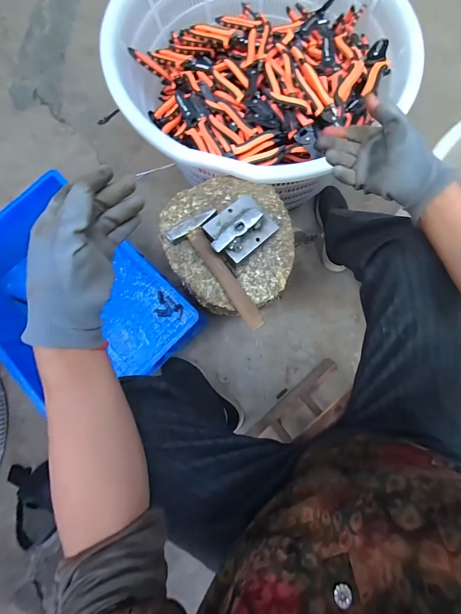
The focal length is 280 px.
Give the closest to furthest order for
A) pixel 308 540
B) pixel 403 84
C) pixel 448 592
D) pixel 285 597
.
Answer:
pixel 448 592, pixel 285 597, pixel 308 540, pixel 403 84

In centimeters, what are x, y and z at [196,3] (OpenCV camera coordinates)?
(-8.8, -78.9, 64.6)

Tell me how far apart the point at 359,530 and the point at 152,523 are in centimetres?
19.0

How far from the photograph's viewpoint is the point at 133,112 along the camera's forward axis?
0.503 meters

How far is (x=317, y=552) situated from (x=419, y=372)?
24.6 cm

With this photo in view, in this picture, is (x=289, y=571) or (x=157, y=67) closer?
(x=289, y=571)

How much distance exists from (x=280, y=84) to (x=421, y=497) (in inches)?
26.77

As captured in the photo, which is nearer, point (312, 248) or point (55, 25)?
point (312, 248)

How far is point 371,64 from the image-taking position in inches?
14.07

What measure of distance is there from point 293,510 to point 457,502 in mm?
146

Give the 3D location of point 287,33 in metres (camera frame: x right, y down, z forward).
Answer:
(0.127, -0.606, 0.540)

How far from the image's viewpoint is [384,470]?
25.6cm

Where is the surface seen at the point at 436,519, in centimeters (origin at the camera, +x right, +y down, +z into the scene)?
(14.3, 14.3, 20.2)

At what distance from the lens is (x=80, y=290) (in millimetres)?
258

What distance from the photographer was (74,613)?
0.253 meters

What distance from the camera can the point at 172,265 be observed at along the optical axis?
0.477 m

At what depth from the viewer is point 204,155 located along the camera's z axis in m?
0.491

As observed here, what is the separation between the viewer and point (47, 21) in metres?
0.966

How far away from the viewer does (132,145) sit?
90.3cm

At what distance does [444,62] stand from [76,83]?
1.292 metres

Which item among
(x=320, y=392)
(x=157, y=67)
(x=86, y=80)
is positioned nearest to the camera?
(x=157, y=67)

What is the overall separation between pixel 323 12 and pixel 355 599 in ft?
3.482

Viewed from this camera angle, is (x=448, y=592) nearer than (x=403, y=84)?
Yes
